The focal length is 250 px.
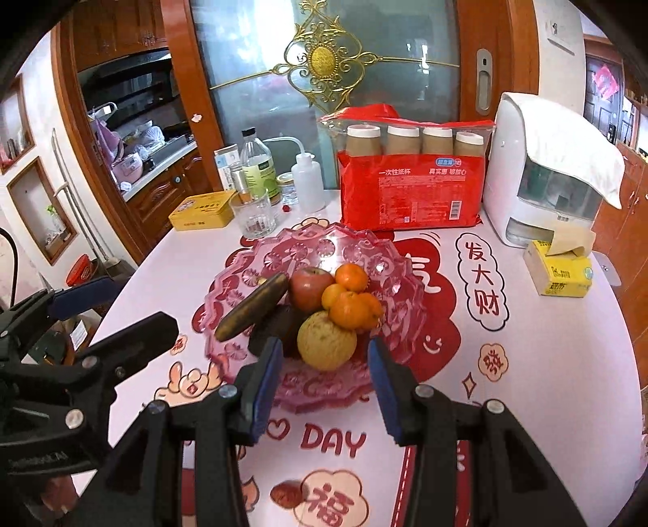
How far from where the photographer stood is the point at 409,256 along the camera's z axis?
41.4 centimetres

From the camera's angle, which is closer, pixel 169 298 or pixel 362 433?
pixel 362 433

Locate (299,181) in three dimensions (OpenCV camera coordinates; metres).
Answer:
(-0.053, -0.205, 0.489)

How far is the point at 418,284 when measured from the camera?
0.915 feet

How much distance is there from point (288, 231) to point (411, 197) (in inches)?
8.72

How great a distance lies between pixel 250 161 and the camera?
19.49 inches

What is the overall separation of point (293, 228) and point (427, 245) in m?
0.271

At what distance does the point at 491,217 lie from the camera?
1.394ft

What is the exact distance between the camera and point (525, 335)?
27.5cm

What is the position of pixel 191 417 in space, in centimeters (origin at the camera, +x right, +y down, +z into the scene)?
(-4.6, 4.7, 6.6)

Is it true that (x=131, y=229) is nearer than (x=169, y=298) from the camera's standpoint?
No

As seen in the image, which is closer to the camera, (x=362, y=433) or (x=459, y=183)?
(x=362, y=433)

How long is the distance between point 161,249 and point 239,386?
614 mm

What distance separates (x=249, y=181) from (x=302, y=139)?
0.176 meters

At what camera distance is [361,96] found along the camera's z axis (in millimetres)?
436

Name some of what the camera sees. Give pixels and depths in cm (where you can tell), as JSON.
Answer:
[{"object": "yellow pear", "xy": [327, 341], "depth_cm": 25.0}, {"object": "pink glass fruit plate", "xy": [324, 243]}, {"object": "dark overripe banana", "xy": [253, 306], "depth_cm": 26.4}, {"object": "red apple", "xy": [310, 286], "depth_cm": 31.8}]

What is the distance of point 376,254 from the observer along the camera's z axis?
348 millimetres

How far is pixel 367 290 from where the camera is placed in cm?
34.7
